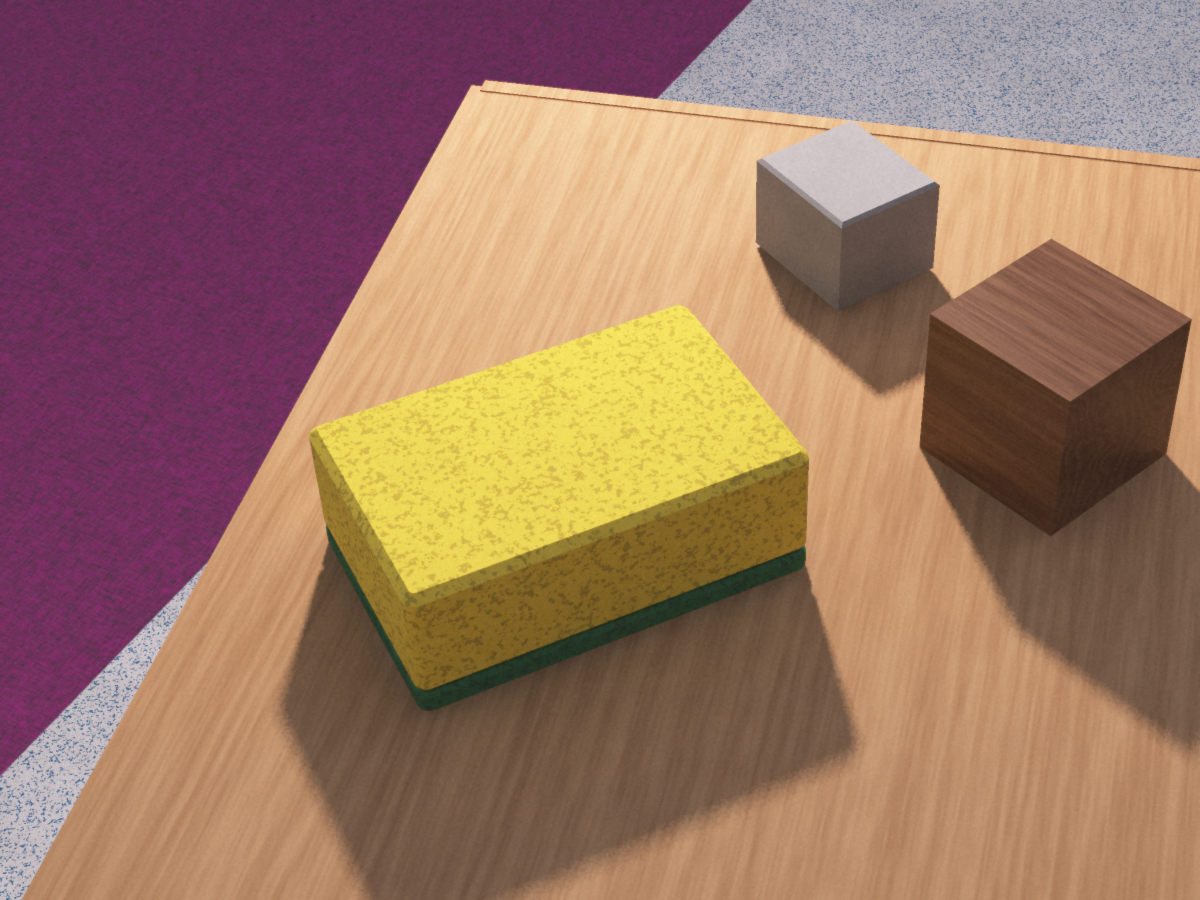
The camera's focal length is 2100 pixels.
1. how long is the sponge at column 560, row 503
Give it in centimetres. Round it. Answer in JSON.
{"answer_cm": 10}
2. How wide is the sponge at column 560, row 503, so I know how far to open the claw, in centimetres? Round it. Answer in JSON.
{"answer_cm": 7}
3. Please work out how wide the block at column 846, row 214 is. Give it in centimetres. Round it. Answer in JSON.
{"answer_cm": 5}
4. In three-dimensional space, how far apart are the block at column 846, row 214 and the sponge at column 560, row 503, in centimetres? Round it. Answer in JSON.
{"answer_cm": 13}
